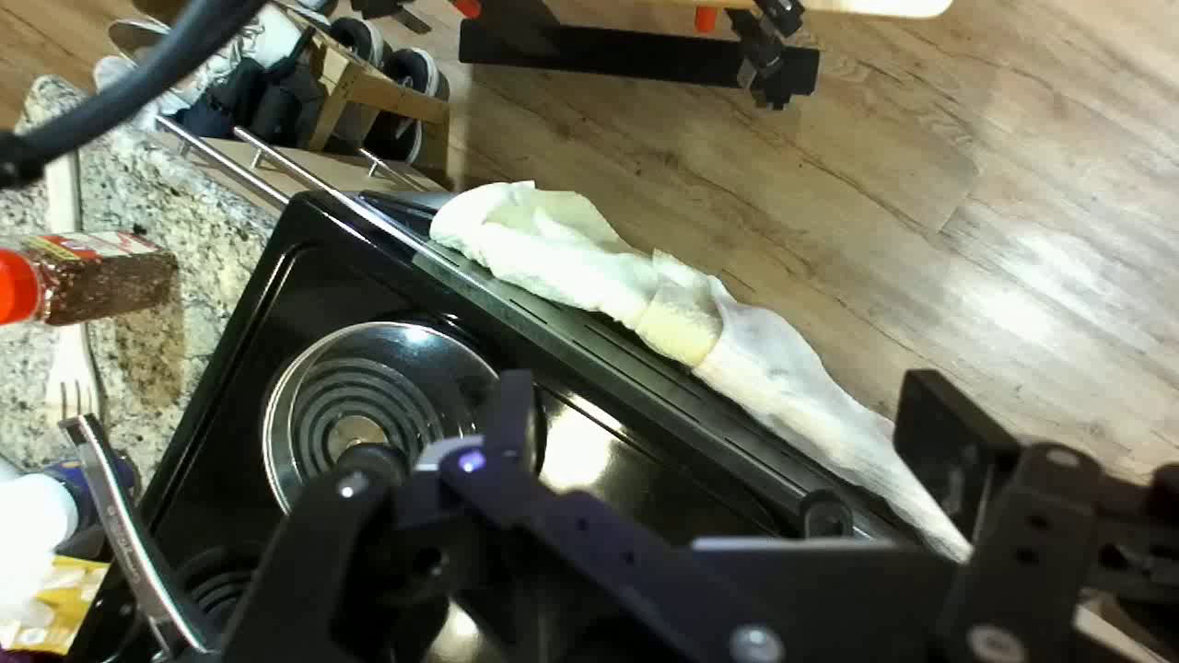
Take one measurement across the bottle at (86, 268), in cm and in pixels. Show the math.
Physical size ≈ 7.0 cm
Opposite edges: (85, 233), (89, 319)
Size in pixels = √((89 - 85)² + (319 - 233)²) = 86 px
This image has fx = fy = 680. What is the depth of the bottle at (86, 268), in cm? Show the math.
Distance from the camera = focal length × physical size / size in pixels = 680 × 7.0 / 86 = 55.3 cm
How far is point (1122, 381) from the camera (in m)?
1.333
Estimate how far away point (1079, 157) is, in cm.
126.7
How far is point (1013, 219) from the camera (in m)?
1.306
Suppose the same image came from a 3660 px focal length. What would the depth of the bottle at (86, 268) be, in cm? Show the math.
Distance from the camera = focal length × physical size / size in pixels = 3660 × 7.0 / 86 = 297.9 cm
